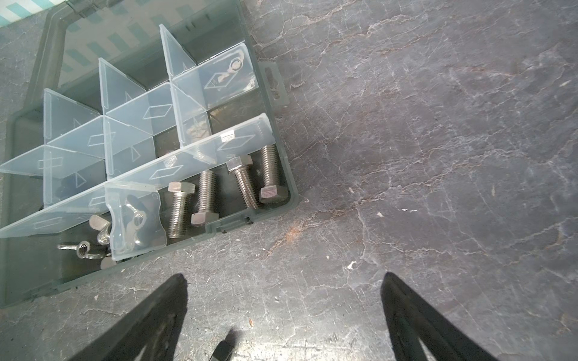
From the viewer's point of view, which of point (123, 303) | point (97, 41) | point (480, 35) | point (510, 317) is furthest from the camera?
point (97, 41)

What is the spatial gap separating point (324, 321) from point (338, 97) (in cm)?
19.0

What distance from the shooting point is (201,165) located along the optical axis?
0.642ft

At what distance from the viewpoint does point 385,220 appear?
6.78 inches

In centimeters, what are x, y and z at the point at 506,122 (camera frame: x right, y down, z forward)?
(18.2, -3.9, 16.5)

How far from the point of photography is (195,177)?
0.705 feet

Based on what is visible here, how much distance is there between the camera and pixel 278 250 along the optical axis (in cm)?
18.7

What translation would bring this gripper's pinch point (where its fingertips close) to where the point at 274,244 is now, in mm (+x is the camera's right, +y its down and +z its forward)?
(-8, 12, 95)

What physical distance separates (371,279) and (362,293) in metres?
0.013

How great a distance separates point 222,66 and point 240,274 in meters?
0.180

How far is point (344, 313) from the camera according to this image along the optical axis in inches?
6.54

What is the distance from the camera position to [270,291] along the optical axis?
0.182 m

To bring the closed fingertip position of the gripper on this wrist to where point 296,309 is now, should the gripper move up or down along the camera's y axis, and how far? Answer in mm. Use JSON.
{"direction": "down", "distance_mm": 60}

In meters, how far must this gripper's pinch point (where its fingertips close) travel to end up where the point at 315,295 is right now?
0.097

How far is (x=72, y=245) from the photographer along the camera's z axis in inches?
8.39

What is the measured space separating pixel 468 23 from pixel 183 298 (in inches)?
11.79

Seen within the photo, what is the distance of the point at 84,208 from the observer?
204 millimetres

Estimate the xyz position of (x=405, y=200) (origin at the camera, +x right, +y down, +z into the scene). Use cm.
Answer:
(10.3, 2.2, 17.1)

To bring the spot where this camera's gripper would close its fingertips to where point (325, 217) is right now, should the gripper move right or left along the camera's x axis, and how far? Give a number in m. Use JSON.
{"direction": "right", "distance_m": 0.039}

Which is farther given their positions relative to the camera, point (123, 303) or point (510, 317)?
point (123, 303)

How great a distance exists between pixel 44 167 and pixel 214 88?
0.176 metres

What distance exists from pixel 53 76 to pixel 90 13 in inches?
4.45

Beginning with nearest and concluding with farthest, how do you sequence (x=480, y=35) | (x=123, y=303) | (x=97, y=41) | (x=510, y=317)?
(x=510, y=317), (x=480, y=35), (x=123, y=303), (x=97, y=41)

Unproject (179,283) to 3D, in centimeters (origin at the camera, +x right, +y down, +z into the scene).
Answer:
(-4.7, 4.7, 9.1)

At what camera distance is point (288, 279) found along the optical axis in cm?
18.1

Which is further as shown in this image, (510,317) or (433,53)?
(433,53)

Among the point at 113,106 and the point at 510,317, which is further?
the point at 113,106
